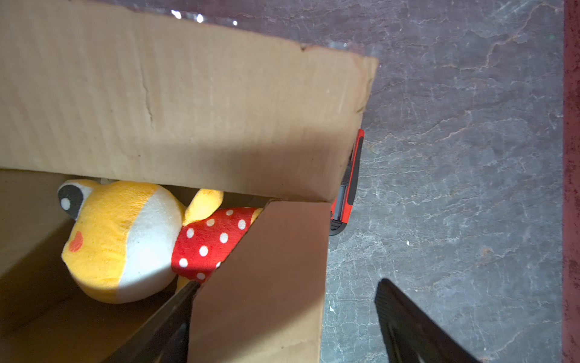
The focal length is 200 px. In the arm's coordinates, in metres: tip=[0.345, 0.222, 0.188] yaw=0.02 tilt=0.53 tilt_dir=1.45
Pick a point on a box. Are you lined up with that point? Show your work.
Box: pixel (136, 96)
Where the gripper would land: (273, 224)
Error right in the picture ≈ -0.061 m
Error up in the picture ≈ 0.080 m
Picture right, in the arm's axes = (cos(yaw), sin(yaw)) = (cos(0.02), sin(0.02)) = (1.000, 0.020)
Picture up, in the arm's axes = (-sin(yaw), cos(yaw)) = (-0.020, 1.000)
Move = error right * picture right + error up * picture up = -0.061 * (1.000, 0.020) + 0.080 * (-0.020, 1.000) = (-0.063, 0.079) m
New position = tip + move = (0.345, 0.222) + (-0.063, 0.079) = (0.282, 0.301) m
Distance to move = sqrt((-0.063)^2 + 0.079^2) = 0.101 m
Lined up (within 0.02 m)? 0.101 >= 0.02, so no
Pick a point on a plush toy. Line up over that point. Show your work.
Plush toy: pixel (137, 240)
Where the gripper would land: (273, 224)
Error right in the picture ≈ -0.111 m
Error up in the picture ≈ 0.006 m, after correcting for the viewing angle (in raw pixels, the point is below the landing spot)
Picture right, in the arm's axes = (cos(yaw), sin(yaw)) = (cos(0.02), sin(0.02)) = (1.000, 0.020)
Picture up, in the arm's axes = (-sin(yaw), cos(yaw)) = (-0.020, 1.000)
Move = error right * picture right + error up * picture up = -0.111 * (1.000, 0.020) + 0.006 * (-0.020, 1.000) = (-0.111, 0.004) m
New position = tip + move = (0.345, 0.222) + (-0.111, 0.004) = (0.234, 0.226) m
Distance to move = sqrt((-0.111)^2 + 0.004^2) = 0.111 m
Lined up to begin with (within 0.02 m)? 0.111 >= 0.02, so no
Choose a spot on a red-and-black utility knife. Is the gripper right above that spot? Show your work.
Red-and-black utility knife: pixel (341, 208)
Where the gripper would land: (273, 224)
Error right in the picture ≈ 0.089 m
Error up in the picture ≈ 0.020 m
Picture right, in the arm's axes = (cos(yaw), sin(yaw)) = (cos(0.02), sin(0.02)) = (1.000, 0.020)
Picture up, in the arm's axes = (-sin(yaw), cos(yaw)) = (-0.020, 1.000)
Move = error right * picture right + error up * picture up = 0.089 * (1.000, 0.020) + 0.020 * (-0.020, 1.000) = (0.089, 0.022) m
New position = tip + move = (0.345, 0.222) + (0.089, 0.022) = (0.434, 0.244) m
Distance to move = sqrt(0.089^2 + 0.022^2) = 0.092 m
Lined up (within 0.02 m)? 0.092 >= 0.02, so no
